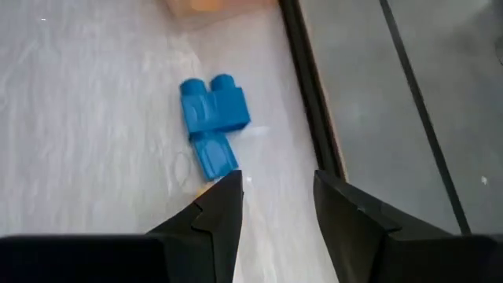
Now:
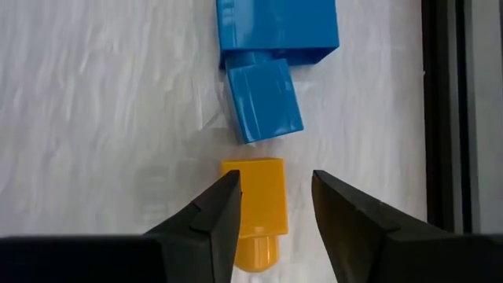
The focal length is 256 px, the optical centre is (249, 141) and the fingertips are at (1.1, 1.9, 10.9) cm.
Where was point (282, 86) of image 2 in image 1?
[224, 146]
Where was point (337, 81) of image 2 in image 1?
[255, 136]
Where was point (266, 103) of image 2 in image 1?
[217, 157]
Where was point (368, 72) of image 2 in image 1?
[274, 128]
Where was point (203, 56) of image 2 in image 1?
[177, 135]
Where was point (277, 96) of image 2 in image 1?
[222, 151]
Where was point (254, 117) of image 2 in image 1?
[212, 165]
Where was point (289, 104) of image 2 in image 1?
[229, 155]
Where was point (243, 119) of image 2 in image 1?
[206, 167]
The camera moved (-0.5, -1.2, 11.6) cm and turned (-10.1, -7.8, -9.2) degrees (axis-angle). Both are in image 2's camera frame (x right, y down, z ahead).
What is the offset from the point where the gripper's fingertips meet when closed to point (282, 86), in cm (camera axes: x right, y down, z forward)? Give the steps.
In image 1: (224, 146)
Lens distortion: small
Without the rotation = (224, 146) rotated by (10.1, 7.8, 9.2) degrees = (262, 99)
Parallax in x = 262 - 282 = -20 px
Pixels from centre = 262 - 249 = 13 px
Depth = (focal length · move right - pixels from centre · move ahead) / parallax = (256 · (-0.5) - 13 · 11.6) / (-20) = (-128 - 150.8) / (-20) = -278.8 / (-20) = 13.9 cm
Right of the camera = (x - centre x) · depth / focal length = (282 - 249) · 13.9 / 256 = 1.8 cm
Down from the camera = (y - centre y) · depth / focal length = (86 - 141) · 13.9 / 256 = -3.0 cm
From the fingertips = (right, down, depth) - fingertips = (1.8, -3.0, 13.9) - (1.1, 1.9, 10.9) = (0.7, -4.9, 3.0) cm
Between the fingers? no
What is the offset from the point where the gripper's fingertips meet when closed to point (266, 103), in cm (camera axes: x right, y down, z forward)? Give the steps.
In image 1: (217, 157)
Lens distortion: small, but the point shifts too little to triangulate reliably
Estimated depth ≈ 12.8 cm
Right of the camera = (x - centre x) · depth / focal length = (266 - 249) · 12.8 / 256 = 0.9 cm
Down from the camera = (y - centre y) · depth / focal length = (103 - 141) · 12.8 / 256 = -1.9 cm
From the fingertips = (right, down, depth) - fingertips = (0.9, -1.9, 12.8) - (1.1, 1.9, 10.9) = (-0.2, -3.8, 1.9) cm
Between the fingers? no
